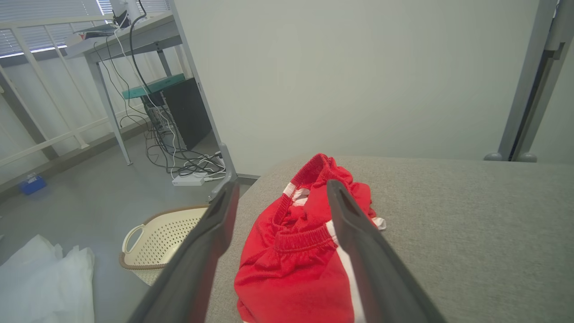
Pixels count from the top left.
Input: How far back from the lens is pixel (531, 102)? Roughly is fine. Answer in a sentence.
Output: The range from the camera to pixel (531, 102) is 0.47 m.
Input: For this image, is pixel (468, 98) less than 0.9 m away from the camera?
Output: Yes.
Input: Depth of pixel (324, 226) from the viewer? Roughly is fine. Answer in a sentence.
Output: In this image, the depth of pixel (324, 226) is roughly 0.20 m.
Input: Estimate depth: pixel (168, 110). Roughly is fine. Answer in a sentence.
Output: In camera coordinates, pixel (168, 110) has a depth of 1.45 m.
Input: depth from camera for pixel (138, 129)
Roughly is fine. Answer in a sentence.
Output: Looking through the camera, pixel (138, 129) is about 1.88 m away.
